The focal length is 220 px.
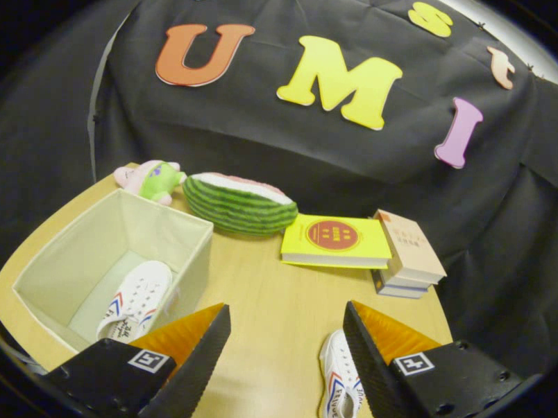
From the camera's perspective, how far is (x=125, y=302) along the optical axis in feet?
0.816

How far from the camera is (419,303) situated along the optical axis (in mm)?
480

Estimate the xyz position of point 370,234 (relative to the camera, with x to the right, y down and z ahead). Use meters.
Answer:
(0.232, 0.074, 0.534)

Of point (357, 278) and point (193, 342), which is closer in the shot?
point (193, 342)

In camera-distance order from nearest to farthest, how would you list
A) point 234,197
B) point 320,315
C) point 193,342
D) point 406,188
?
1. point 193,342
2. point 320,315
3. point 234,197
4. point 406,188

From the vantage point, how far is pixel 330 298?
451 mm

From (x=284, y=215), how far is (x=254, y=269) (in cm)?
16.1

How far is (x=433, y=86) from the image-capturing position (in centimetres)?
48.6

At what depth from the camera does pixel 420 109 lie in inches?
21.36

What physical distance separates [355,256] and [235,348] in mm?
336

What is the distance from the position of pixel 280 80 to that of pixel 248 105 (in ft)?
0.431

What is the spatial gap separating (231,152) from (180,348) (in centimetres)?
69.6

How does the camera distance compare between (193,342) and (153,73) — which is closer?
(193,342)

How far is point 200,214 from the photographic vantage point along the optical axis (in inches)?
20.21

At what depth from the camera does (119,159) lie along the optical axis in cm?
76.0

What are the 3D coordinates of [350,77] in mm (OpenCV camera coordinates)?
(205, -458, 531)

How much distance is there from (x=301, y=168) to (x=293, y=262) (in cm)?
35.5

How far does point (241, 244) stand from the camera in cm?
53.3

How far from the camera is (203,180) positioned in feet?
1.598

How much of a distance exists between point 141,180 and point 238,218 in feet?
0.936

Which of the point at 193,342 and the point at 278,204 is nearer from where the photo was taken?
the point at 193,342

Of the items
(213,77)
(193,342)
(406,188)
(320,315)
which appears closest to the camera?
(193,342)

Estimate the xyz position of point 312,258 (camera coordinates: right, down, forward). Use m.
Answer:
(0.076, 0.131, 0.496)
